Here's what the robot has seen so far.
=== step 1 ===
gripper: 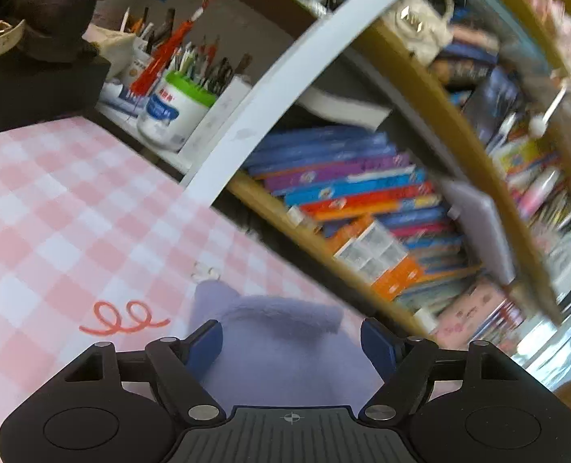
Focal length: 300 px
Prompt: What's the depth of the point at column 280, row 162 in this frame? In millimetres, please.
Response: 441 millimetres

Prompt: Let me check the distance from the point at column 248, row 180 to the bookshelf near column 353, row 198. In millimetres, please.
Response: 168 millimetres

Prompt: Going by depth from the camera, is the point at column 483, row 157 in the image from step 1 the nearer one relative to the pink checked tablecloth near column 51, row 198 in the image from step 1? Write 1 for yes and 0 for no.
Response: 0

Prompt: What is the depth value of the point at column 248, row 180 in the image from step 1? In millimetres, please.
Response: 426 millimetres

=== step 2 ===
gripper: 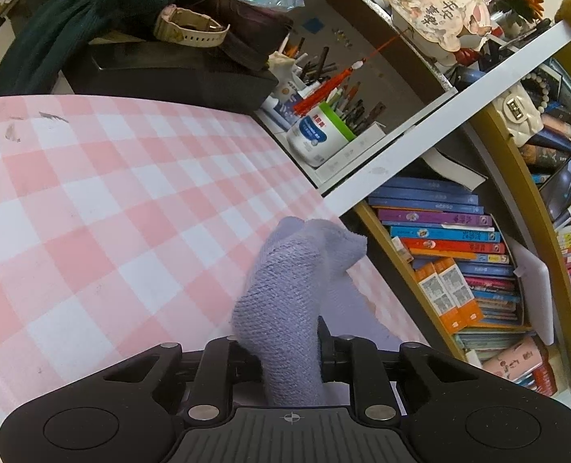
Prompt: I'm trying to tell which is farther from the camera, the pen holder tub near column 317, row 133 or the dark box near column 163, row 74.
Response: The pen holder tub

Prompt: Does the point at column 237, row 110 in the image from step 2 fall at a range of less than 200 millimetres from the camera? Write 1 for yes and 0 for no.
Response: 0

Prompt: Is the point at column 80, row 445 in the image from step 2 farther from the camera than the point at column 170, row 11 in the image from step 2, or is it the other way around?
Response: The point at column 170, row 11 in the image from step 2

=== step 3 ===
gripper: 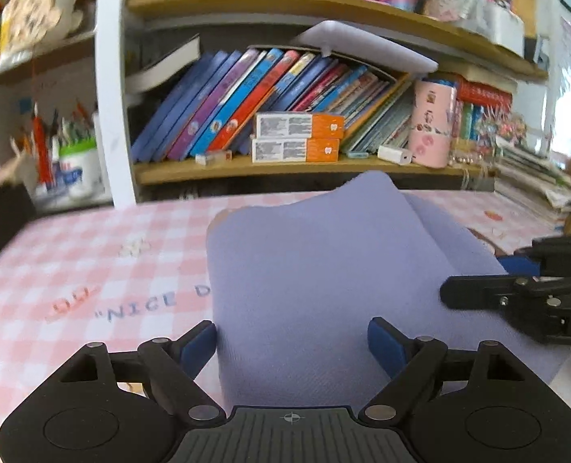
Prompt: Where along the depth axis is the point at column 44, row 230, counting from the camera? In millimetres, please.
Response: 353 millimetres

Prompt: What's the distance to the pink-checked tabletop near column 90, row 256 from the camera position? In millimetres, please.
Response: 296 millimetres

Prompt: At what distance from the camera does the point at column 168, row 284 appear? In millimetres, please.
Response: 259 millimetres

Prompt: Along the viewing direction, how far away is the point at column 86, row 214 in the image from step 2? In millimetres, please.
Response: 119 millimetres

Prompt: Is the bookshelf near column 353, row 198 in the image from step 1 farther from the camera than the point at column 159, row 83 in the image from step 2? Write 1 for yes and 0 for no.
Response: 1

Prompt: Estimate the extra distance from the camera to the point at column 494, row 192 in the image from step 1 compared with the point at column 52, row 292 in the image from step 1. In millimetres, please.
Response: 305 millimetres

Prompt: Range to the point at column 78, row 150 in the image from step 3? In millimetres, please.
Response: 421 millimetres

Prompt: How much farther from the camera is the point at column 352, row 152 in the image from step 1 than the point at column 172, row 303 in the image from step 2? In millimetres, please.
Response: 313 millimetres

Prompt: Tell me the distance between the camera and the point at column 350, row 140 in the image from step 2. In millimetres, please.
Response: 509 millimetres

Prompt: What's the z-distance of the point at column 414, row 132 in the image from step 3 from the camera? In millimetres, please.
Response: 504 millimetres

